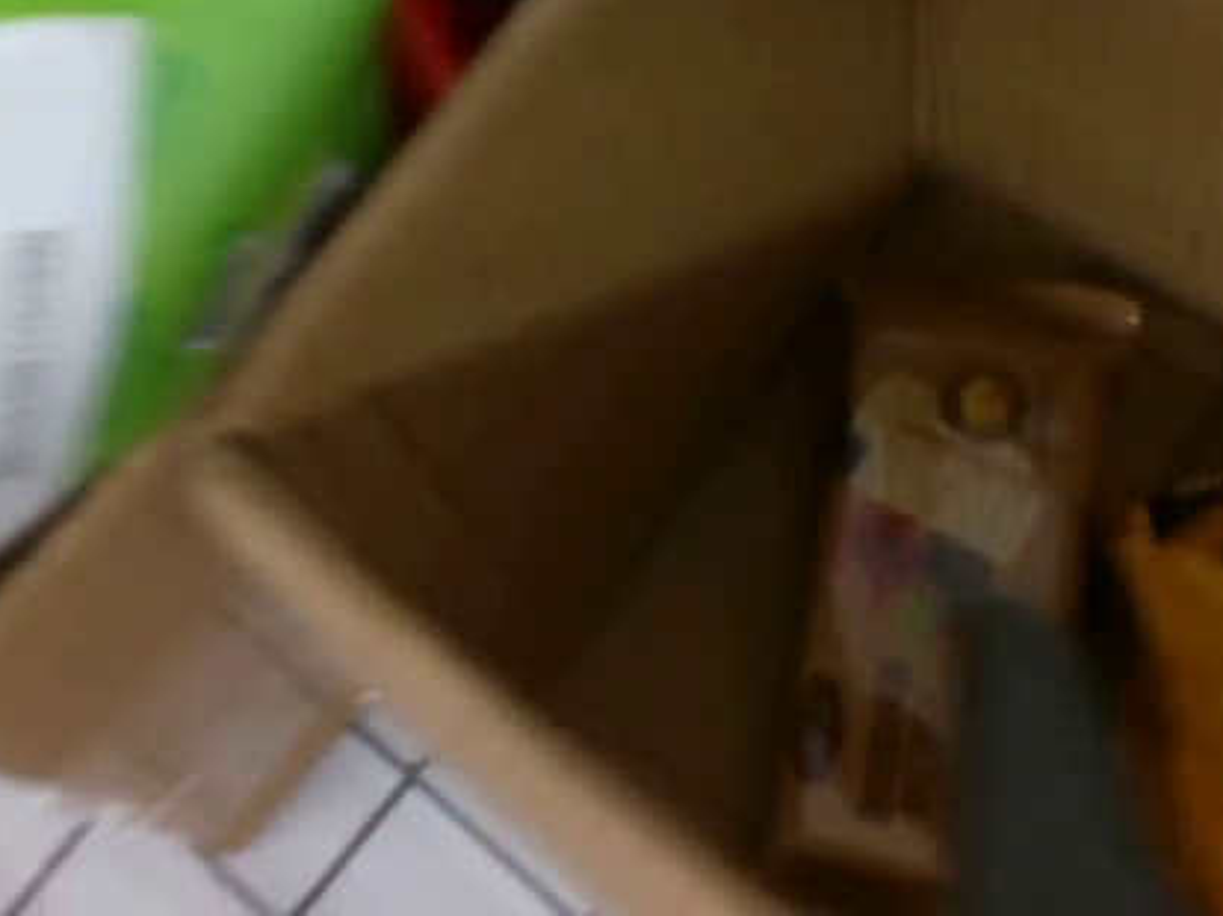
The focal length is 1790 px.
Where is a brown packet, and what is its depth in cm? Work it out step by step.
Pixel: (979, 397)
Opposite edges: (822, 561), (1076, 598)
Apparent size = sqrt((1076 - 822)^2 + (598 - 561)^2) = 257 px
Actual size ≈ 5.2 cm
Depth = focal length * actual size / apparent size = 1790 * 5.2 / 257 = 36.2 cm
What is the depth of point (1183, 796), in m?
0.348
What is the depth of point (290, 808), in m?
0.384
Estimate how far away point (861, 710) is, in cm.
36.4
